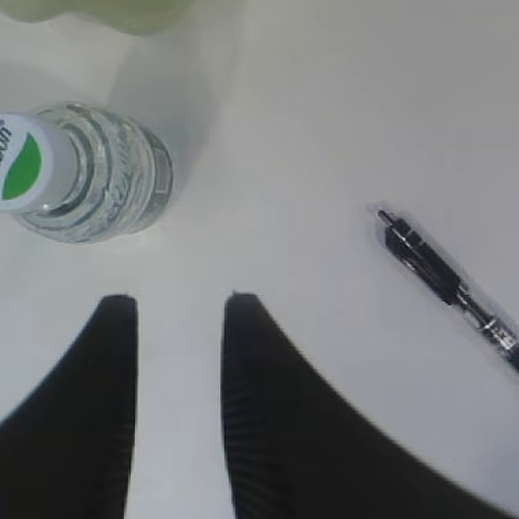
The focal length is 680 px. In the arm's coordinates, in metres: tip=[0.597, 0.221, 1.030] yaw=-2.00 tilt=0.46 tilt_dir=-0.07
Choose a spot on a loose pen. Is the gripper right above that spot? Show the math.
Loose pen: at (485, 322)
Going straight down, the gripper lands at: (251, 255)
Offset right in the picture ≈ 0.116 m
Offset up in the picture ≈ -0.030 m
Picture right, in the arm's axes = (cos(yaw), sin(yaw)) = (cos(-2.00), sin(-2.00)) = (-0.416, -0.909)
Picture up, in the arm's axes = (-sin(yaw), cos(yaw)) = (0.909, -0.416)
Move = offset right × picture right + offset up × picture up = 0.116 × (-0.416, -0.909) + (-0.030) × (0.909, -0.416) = (-0.076, -0.093) m
Target = tip + move = (0.597, 0.221) + (-0.076, -0.093) = (0.521, 0.128) m
Distance to move = √((-0.076)² + (-0.093)²) = 0.120 m
Lined up (within 0.02 m)? 0.120 ≥ 0.02, so no
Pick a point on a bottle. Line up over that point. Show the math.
Bottle: at (76, 179)
Going straight down, the gripper lands at: (251, 255)
Offset right in the picture ≈ -0.050 m
Offset up in the picture ≈ 0.034 m
Picture right, in the arm's axes = (cos(yaw), sin(yaw)) = (cos(-2.00), sin(-2.00)) = (-0.416, -0.909)
Picture up, in the arm's axes = (-sin(yaw), cos(yaw)) = (0.909, -0.416)
Move = offset right × picture right + offset up × picture up = -0.050 × (-0.416, -0.909) + 0.034 × (0.909, -0.416) = (0.052, 0.031) m
Target = tip + move = (0.597, 0.221) + (0.052, 0.031) = (0.649, 0.252) m
Distance to move = √(0.052² + 0.031²) = 0.061 m
Lined up already (within 0.02 m)? 0.061 ≥ 0.02, so no
